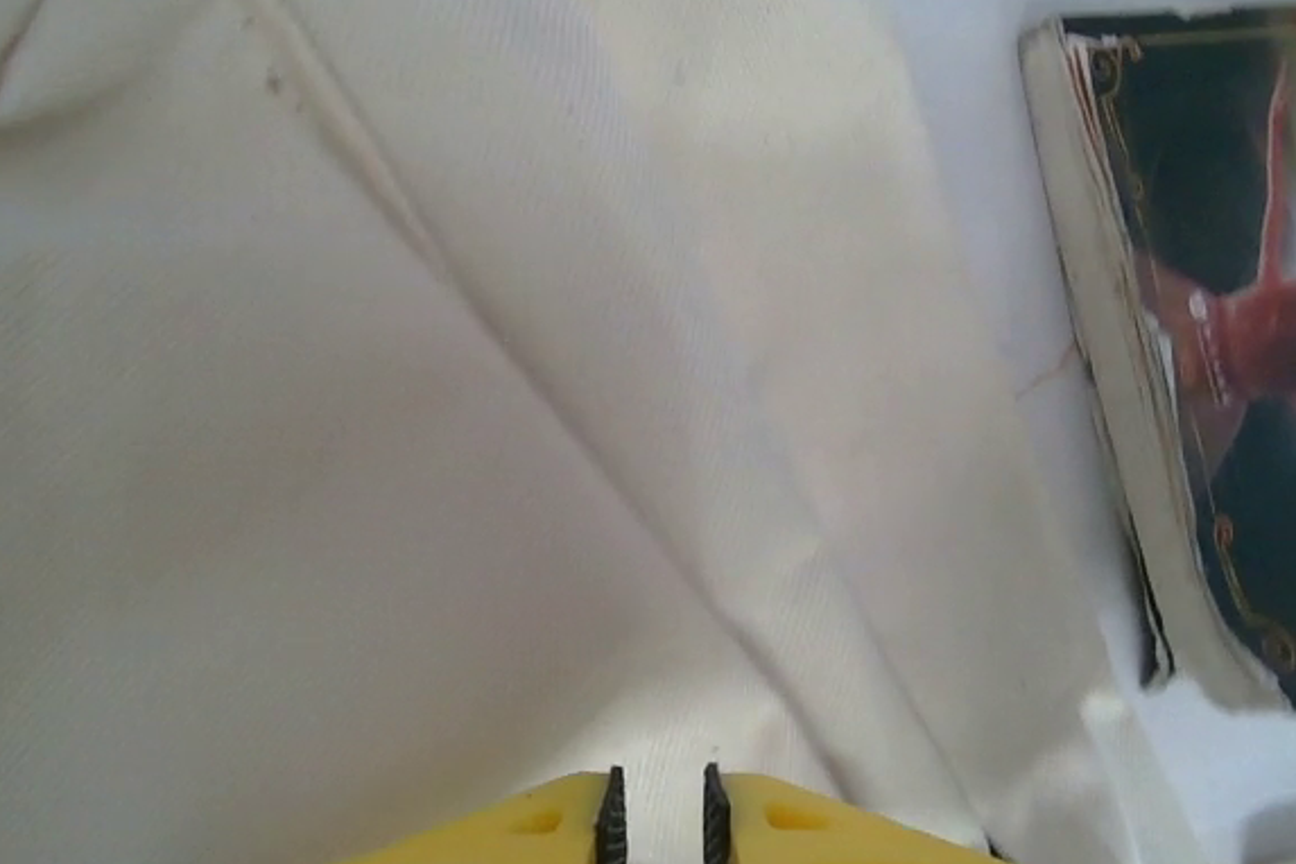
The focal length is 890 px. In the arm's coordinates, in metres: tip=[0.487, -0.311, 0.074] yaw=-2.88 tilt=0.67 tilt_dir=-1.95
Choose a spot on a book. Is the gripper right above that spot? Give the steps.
Book: at (1204, 141)
Where the gripper would land: (562, 741)
Offset right in the image ≈ 0.144 m
Offset up in the image ≈ 0.112 m
Image right, in the arm's axes = (cos(yaw), sin(yaw)) = (cos(-2.88), sin(-2.88)) = (-0.966, -0.259)
Image up, in the arm's axes = (-sin(yaw), cos(yaw)) = (0.259, -0.966)
Move = offset right * image right + offset up * image up = 0.144 * (-0.966, -0.259) + 0.112 * (0.259, -0.966) = (-0.110, -0.145) m
Target = tip + move = (0.487, -0.311) + (-0.110, -0.145) = (0.377, -0.456) m
Distance to move = sqrt((-0.110)^2 + (-0.145)^2) = 0.182 m
Lined up (within 0.02 m)? 0.182 >= 0.02, so no
